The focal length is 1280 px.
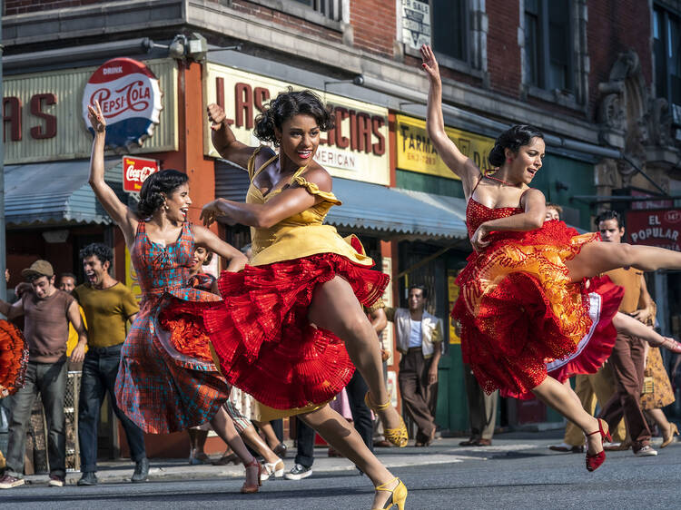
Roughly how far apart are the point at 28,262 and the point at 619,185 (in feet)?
43.9

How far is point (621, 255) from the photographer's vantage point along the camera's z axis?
7.42 meters

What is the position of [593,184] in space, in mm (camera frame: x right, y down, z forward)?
(4743, -1320, 24062)

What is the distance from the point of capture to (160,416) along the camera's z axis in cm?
864

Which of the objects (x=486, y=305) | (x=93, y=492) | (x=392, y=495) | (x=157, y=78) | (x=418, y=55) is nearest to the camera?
(x=392, y=495)

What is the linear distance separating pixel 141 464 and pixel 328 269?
16.3ft

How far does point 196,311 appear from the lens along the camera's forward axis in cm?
855

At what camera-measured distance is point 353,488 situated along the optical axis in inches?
346

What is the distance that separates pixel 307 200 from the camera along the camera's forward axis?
20.7 ft

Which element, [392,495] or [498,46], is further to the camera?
[498,46]

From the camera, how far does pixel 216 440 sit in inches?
557

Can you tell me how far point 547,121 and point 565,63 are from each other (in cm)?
189

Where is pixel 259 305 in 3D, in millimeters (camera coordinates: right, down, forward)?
(-394, 245, 6227)

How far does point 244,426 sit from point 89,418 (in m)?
1.40

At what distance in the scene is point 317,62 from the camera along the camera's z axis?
16.5m

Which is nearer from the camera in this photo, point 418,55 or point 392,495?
point 392,495

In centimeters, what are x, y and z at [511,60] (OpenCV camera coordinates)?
(289, -328, 2162)

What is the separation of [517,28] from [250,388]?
1647cm

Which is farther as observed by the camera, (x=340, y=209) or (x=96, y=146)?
(x=340, y=209)

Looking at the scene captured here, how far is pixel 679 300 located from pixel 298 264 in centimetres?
2254

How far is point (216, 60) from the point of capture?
1459cm

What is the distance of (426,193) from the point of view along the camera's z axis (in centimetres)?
1864

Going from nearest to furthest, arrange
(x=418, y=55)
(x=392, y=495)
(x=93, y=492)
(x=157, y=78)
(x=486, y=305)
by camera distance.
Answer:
(x=392, y=495) < (x=486, y=305) < (x=93, y=492) < (x=157, y=78) < (x=418, y=55)
